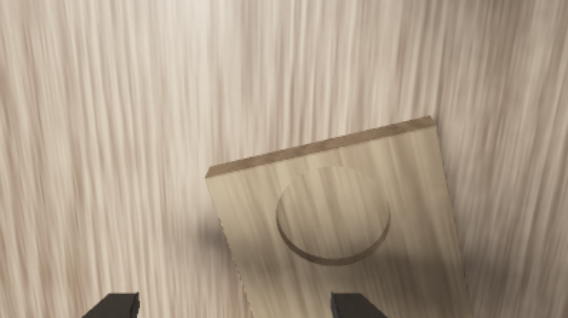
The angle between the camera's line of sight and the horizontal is 66 deg.
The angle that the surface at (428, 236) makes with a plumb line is 90 deg.
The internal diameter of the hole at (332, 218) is 0.040 metres.
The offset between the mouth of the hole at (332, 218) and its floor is 0.005 metres.
